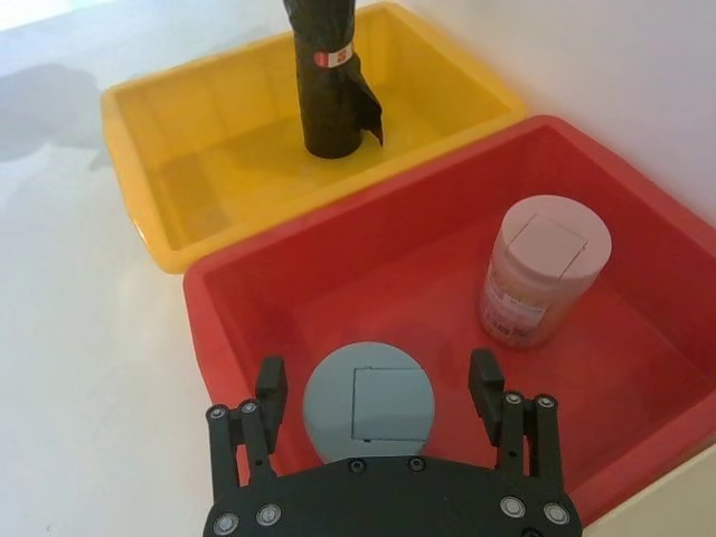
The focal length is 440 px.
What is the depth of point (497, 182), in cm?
27.8
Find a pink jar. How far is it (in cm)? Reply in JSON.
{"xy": [545, 270], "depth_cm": 19.1}
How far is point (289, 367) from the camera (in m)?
0.254
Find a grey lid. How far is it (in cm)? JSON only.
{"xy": [369, 404], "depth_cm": 15.9}
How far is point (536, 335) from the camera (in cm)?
23.5
